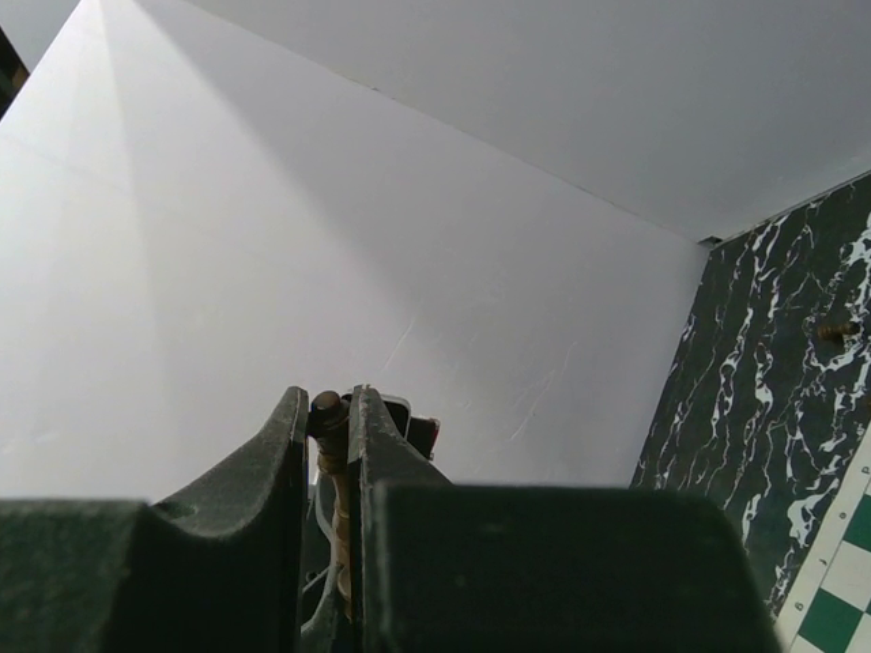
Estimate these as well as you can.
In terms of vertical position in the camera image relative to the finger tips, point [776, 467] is further down.
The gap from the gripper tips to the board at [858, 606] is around 43.9 centimeters.
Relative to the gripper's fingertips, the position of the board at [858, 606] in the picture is lower.
